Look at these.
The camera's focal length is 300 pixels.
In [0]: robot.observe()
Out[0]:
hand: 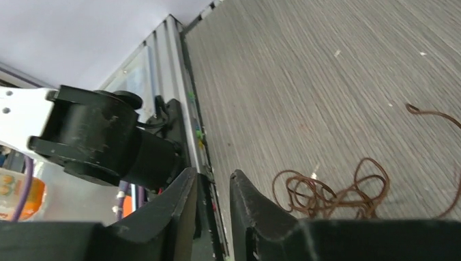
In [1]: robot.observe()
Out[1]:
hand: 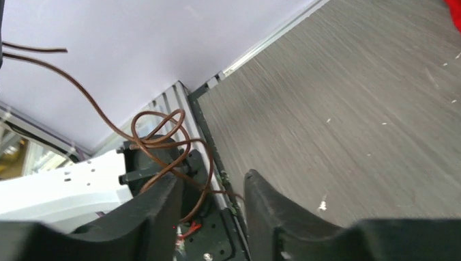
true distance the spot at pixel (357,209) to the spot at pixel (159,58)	46.5 cm
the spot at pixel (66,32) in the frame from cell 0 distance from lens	52.7 cm
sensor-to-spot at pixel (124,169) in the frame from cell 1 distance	34.0 cm
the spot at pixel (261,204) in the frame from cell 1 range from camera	9.6 cm
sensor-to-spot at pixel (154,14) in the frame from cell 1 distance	54.8 cm
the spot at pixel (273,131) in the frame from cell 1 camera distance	45.3 cm
